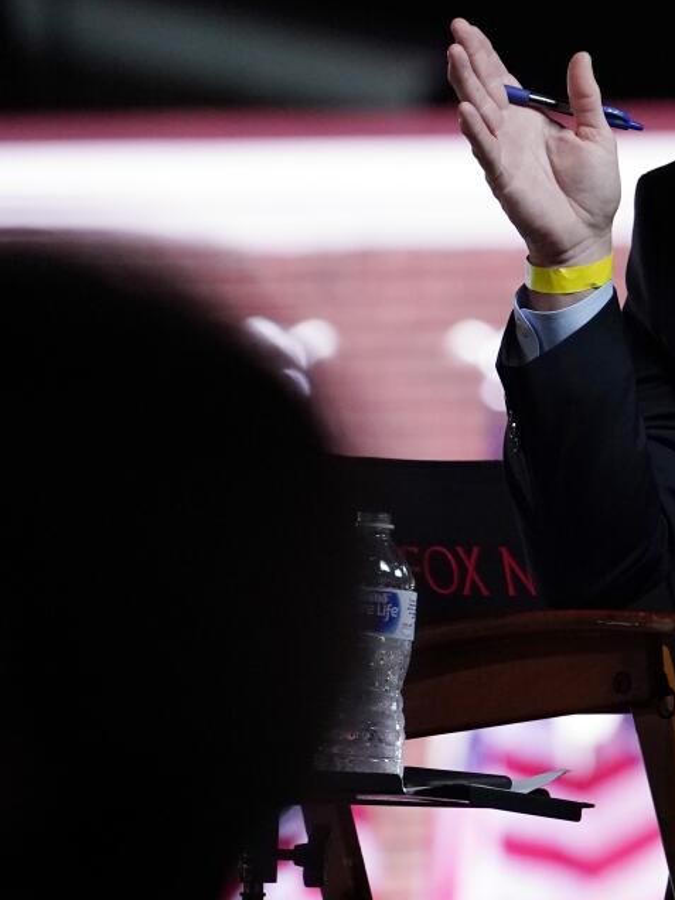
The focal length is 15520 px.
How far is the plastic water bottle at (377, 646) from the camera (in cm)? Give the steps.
Opposite edges: (382, 513), (359, 777)
Physical size ≈ 18.5 cm
Size in pixels = √((382 − 359)² + (777 − 513)²) = 265 px
Depth = focal length × physical size ÷ size in pixels = 15520 × 18.5 ÷ 265 = 1083.5 cm
